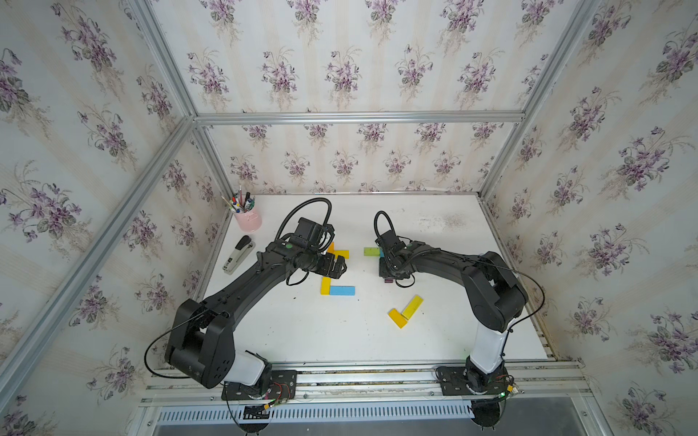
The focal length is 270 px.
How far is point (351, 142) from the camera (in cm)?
109.8
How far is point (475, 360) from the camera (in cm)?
64.7
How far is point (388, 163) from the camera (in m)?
1.18
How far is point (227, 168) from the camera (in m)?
1.16
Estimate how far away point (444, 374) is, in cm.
76.2
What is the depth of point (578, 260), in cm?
79.0
